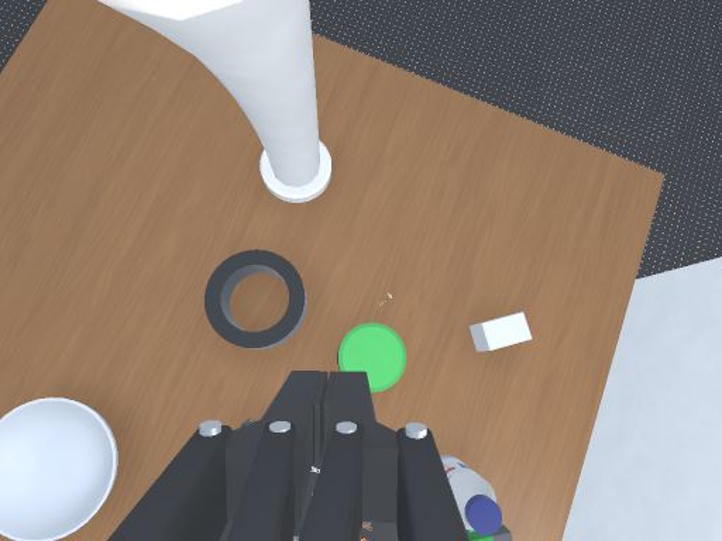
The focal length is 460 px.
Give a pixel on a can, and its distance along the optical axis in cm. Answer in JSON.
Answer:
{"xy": [372, 354], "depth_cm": 44.3}

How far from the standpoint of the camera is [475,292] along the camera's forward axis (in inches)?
23.08

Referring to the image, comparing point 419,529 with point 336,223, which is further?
point 336,223

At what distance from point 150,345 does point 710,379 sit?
812 millimetres

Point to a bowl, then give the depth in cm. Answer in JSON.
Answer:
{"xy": [52, 468], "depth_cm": 51.4}

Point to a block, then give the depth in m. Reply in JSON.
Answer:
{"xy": [501, 333], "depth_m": 0.526}

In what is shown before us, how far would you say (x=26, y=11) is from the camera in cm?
158.7

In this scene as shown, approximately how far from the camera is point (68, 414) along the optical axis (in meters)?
0.52

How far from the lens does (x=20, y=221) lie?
0.57m

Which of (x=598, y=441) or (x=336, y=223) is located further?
(x=598, y=441)

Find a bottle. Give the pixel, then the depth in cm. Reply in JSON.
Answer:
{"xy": [473, 498], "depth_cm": 41.8}

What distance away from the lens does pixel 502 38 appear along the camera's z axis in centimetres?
168.4

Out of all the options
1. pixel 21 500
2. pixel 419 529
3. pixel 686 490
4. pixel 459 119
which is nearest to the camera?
pixel 419 529

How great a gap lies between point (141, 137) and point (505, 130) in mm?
482

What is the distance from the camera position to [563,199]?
618 mm

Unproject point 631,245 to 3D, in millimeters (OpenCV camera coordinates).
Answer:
(356, -33, 611)

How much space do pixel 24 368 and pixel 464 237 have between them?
1.802ft

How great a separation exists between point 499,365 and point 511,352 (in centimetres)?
2.2

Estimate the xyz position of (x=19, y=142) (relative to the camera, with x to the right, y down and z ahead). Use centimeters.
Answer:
(-43.3, -16.1, 58.6)

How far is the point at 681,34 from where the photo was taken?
1.74 metres

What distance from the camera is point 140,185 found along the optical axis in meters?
0.58
